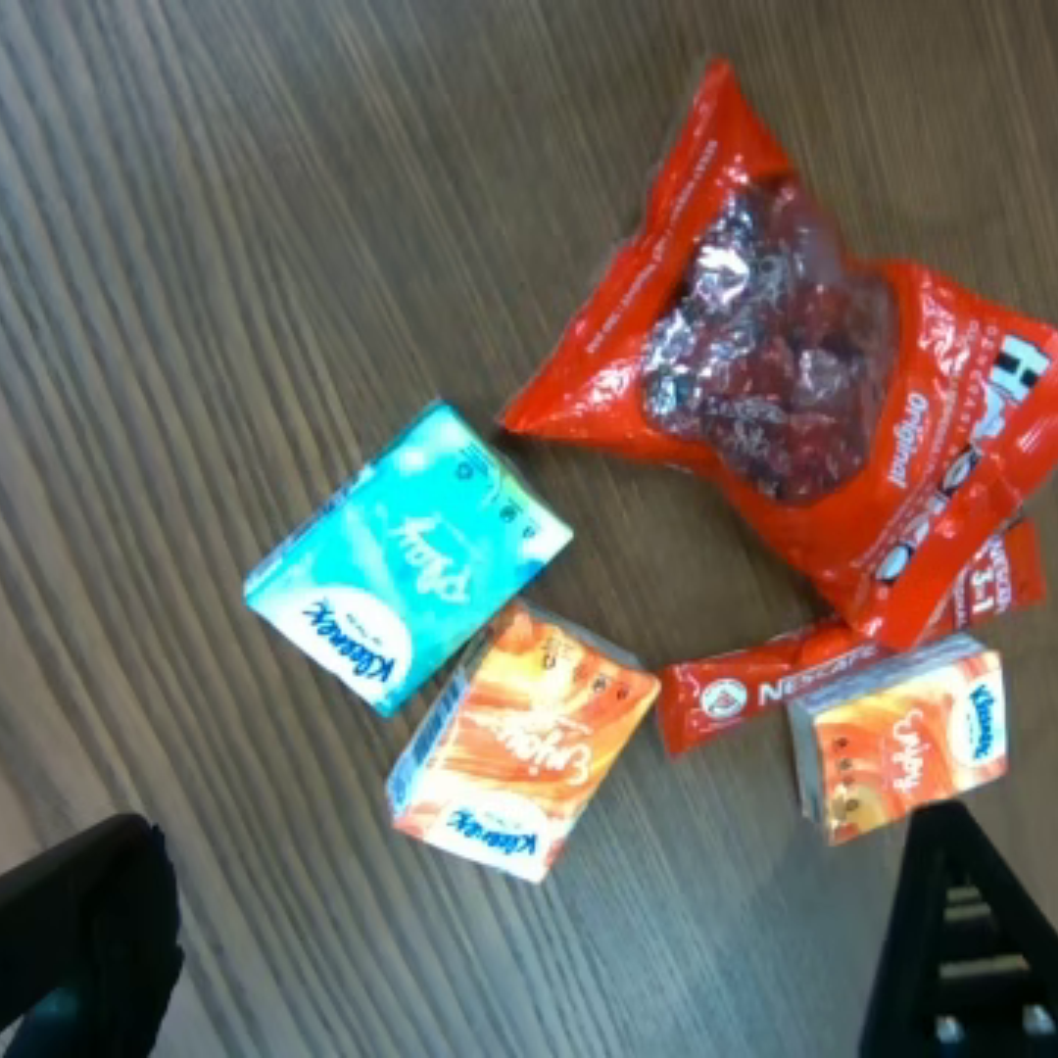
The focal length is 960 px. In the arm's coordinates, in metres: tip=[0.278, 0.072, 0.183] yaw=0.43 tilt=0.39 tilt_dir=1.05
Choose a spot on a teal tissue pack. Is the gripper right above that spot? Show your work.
Teal tissue pack: at (407, 553)
Where the gripper would land: (440, 516)
Gap right in the picture ~ -0.009 m
Gap up in the picture ~ -0.009 m
Picture right, in the arm's axes = (cos(yaw), sin(yaw)) = (cos(0.43), sin(0.43)) = (0.909, 0.417)
Picture up, in the arm's axes = (-sin(yaw), cos(yaw)) = (-0.417, 0.909)
Move = gap right * picture right + gap up * picture up = -0.009 * (0.909, 0.417) + (-0.009) * (-0.417, 0.909) = (-0.004, -0.012) m
Goal = tip + move = (0.278, 0.072) + (-0.004, -0.012) = (0.274, 0.060) m
Length of the move = sqrt((-0.004)**2 + (-0.012)**2) = 0.013 m
Lined up (within 0.02 m)? 0.013 < 0.02, so yes
